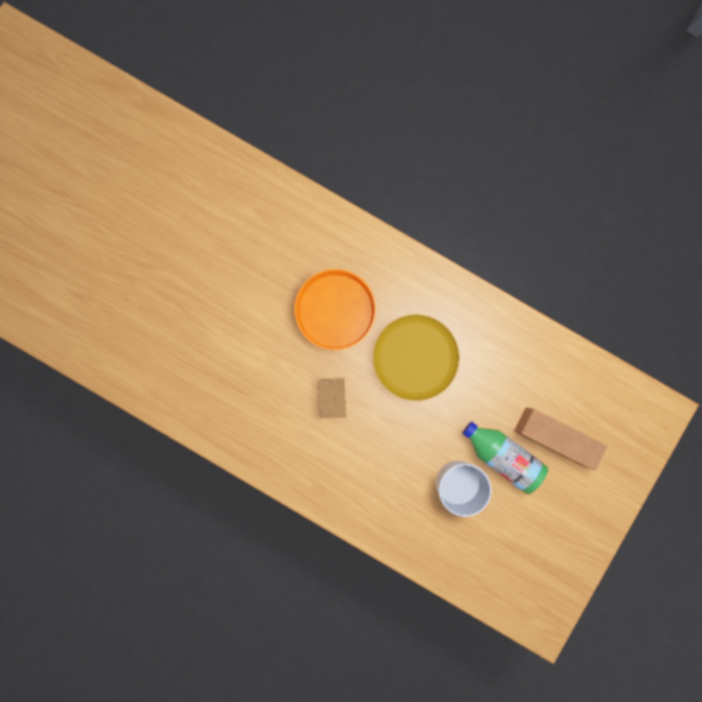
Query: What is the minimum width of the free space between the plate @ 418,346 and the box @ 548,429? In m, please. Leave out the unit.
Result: 0.144
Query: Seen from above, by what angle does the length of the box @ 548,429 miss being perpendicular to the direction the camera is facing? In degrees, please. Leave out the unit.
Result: 27
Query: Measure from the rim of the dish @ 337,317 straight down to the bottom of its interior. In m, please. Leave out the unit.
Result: 0.033
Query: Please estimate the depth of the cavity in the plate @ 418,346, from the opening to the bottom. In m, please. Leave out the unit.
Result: 0.013
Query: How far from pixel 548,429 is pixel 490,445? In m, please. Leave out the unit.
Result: 0.108
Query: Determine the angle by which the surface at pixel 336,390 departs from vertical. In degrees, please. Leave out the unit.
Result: 90
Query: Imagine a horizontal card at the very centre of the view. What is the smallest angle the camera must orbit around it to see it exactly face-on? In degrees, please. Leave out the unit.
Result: 2
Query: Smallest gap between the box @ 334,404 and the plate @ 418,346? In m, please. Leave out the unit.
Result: 0.057
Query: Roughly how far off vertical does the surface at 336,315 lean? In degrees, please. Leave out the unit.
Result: 90
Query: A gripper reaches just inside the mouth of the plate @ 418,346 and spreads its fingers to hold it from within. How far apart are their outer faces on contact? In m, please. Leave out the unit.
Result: 0.157
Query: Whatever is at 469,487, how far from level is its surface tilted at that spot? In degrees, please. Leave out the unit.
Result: 1
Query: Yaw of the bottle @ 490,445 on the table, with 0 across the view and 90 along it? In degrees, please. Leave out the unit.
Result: 37
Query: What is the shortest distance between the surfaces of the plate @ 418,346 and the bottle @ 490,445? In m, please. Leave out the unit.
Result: 0.072
